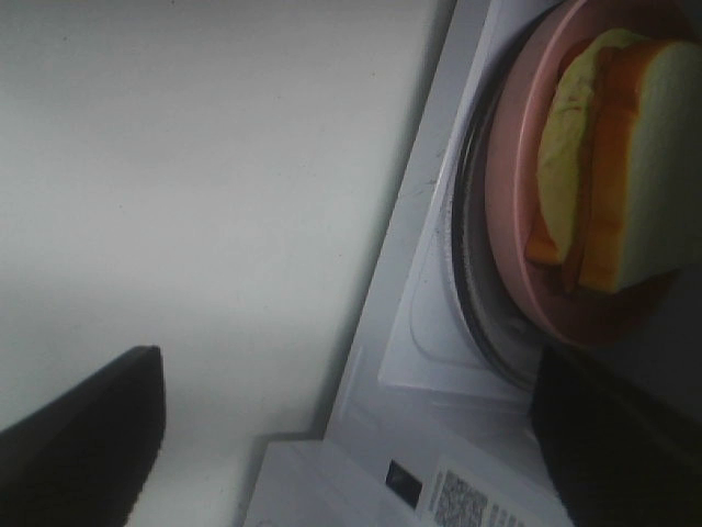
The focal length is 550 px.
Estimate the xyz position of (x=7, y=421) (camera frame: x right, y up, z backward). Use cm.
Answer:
(-14.4, -7.5, -23.2)

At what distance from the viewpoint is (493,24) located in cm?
29.0

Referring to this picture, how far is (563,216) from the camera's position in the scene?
0.982 feet

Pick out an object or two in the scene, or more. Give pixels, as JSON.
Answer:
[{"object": "glass turntable", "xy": [468, 275]}]

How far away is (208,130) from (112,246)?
6.9 cm

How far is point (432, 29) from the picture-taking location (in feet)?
1.08

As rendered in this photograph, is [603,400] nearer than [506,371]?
Yes

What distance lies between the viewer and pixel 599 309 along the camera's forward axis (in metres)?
0.34

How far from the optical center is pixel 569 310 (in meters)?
0.33

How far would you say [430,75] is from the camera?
332mm

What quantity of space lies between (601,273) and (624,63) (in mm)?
110

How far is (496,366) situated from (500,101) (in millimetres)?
147

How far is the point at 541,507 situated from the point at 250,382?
0.545ft

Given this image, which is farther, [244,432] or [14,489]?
[244,432]

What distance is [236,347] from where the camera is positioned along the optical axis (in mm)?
286

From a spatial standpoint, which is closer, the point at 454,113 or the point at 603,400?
the point at 603,400

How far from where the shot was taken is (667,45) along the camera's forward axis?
283 millimetres

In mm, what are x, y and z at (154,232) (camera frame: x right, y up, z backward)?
(-91, 5, -254)
